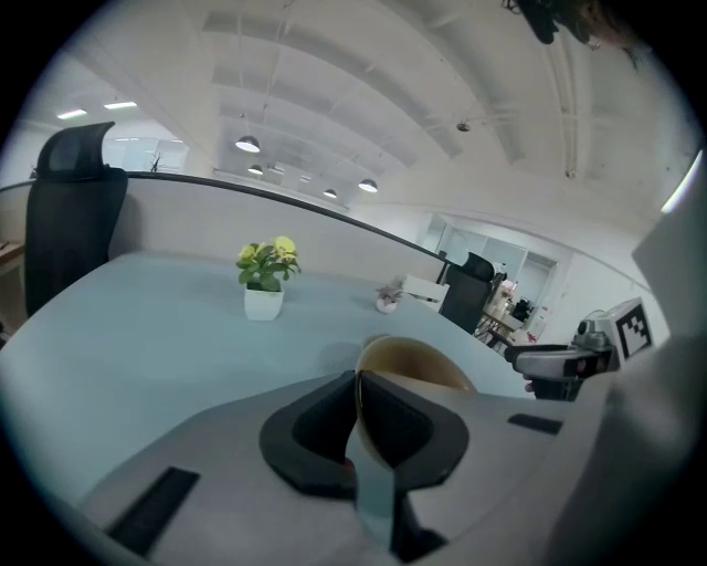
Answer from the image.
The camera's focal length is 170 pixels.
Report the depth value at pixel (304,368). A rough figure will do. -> 23 cm
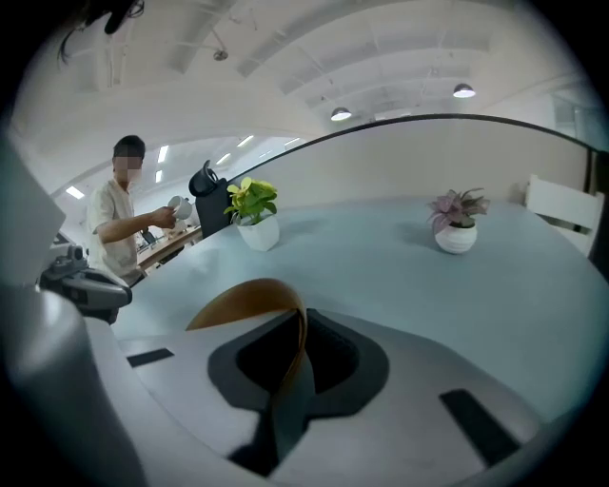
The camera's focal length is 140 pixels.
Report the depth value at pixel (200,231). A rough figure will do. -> 118 cm
